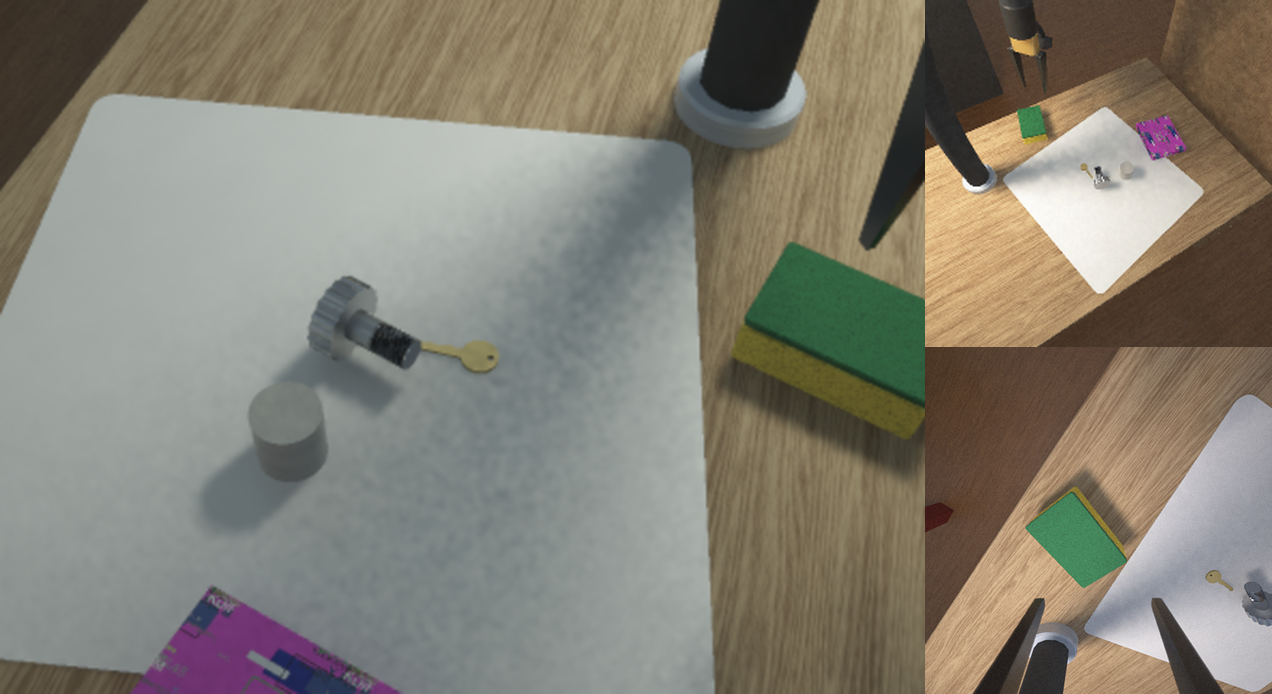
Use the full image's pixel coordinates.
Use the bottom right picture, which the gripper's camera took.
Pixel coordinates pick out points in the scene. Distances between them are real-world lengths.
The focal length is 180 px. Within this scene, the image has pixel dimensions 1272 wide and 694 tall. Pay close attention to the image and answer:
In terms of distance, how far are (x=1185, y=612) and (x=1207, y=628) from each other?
0.060 m

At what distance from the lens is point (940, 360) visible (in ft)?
3.061

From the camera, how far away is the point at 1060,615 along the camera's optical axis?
0.306m

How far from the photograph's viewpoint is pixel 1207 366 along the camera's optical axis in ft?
0.603

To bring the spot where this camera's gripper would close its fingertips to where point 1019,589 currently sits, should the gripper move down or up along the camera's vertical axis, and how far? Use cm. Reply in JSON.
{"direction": "down", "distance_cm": 6.6}

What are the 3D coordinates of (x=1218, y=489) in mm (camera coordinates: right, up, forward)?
(155, 40, 228)

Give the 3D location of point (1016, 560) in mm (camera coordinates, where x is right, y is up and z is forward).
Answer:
(-124, -60, 267)

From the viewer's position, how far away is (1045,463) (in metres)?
0.217

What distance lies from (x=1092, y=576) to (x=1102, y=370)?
1135 mm

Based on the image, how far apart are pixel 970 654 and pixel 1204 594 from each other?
1.465 ft

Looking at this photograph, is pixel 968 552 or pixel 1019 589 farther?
pixel 968 552

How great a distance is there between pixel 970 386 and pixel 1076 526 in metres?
1.266

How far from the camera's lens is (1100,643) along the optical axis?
0.332m

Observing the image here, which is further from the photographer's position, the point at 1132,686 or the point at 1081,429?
the point at 1132,686

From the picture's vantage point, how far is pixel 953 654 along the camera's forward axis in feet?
1.119

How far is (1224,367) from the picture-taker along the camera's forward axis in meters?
0.184

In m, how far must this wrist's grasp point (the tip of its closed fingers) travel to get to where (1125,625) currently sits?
0.261

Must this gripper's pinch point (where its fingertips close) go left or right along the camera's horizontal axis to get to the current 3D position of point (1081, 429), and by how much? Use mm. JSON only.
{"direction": "left", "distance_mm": 20}

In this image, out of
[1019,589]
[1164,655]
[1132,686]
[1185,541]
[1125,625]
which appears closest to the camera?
[1185,541]

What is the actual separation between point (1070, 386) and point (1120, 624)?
3.775 ft

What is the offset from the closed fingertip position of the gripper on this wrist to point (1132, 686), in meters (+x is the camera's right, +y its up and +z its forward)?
(0.073, -0.310, 0.280)

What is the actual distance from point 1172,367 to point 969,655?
0.554 m

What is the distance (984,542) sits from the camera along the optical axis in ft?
4.314

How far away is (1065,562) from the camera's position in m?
0.223

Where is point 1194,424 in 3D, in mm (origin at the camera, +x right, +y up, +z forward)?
(111, 110, 203)

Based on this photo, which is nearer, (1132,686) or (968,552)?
(1132,686)

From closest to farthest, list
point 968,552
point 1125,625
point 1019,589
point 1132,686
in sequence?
point 1019,589
point 1125,625
point 1132,686
point 968,552
